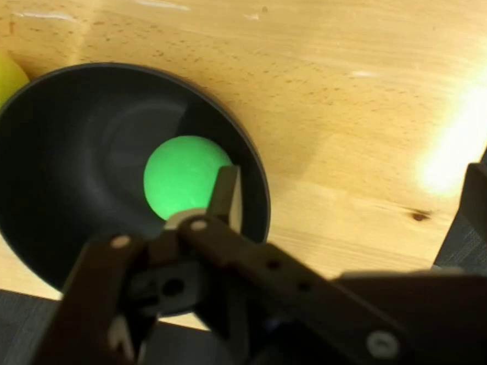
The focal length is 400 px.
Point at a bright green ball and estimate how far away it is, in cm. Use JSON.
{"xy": [185, 175], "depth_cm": 25.7}
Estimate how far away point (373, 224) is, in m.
0.32
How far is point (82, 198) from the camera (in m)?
0.32
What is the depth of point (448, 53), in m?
0.27
